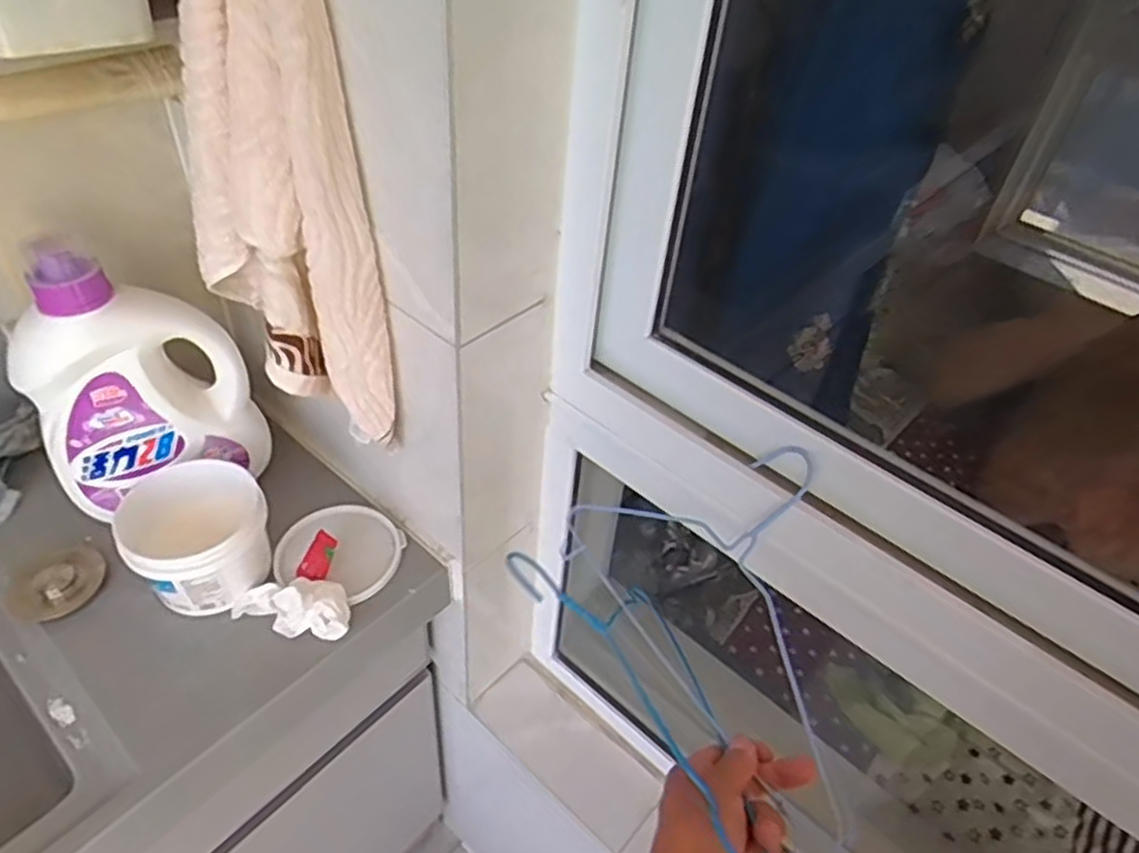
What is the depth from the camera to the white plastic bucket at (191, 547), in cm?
72.8
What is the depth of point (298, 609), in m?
0.70
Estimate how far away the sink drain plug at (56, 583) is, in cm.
74.1
